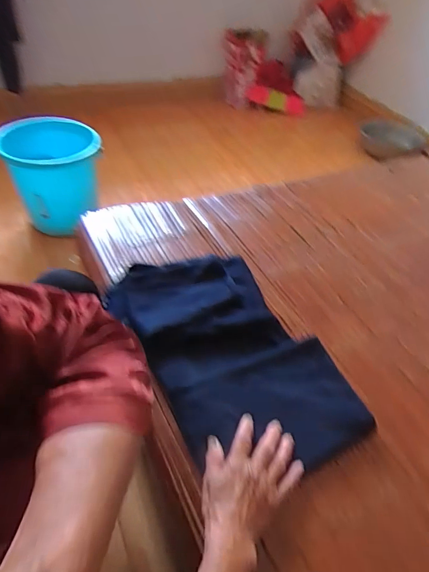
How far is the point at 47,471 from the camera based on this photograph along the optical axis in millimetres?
211

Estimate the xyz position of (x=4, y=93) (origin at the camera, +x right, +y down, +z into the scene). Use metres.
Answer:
(-1.016, -0.930, 1.866)

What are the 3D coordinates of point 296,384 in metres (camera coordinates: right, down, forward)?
(0.125, 0.151, 0.564)

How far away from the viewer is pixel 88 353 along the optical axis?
29.4 cm

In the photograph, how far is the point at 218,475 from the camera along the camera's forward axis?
442mm

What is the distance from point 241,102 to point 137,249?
5.689ft

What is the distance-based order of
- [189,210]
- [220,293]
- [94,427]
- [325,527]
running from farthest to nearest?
[189,210]
[220,293]
[325,527]
[94,427]

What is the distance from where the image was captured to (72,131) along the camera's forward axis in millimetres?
1305

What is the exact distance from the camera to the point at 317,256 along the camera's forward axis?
80.3 cm

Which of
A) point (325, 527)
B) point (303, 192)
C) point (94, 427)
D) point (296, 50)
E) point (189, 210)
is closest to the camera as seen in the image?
point (94, 427)

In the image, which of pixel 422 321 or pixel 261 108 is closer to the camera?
pixel 422 321

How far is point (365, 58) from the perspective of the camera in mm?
2151

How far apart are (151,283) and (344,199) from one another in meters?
0.635

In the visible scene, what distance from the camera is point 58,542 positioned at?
165 mm

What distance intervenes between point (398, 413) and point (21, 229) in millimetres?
1404

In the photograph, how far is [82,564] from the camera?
0.163 meters

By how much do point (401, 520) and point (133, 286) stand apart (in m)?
0.518

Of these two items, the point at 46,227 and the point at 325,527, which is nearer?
the point at 325,527

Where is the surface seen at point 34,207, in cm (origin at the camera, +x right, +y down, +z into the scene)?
(-60.1, -26.0, 126.6)

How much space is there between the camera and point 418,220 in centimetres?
100.7

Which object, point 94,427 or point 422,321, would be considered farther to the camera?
point 422,321

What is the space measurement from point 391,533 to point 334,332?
0.306 m

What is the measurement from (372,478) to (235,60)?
2.116m
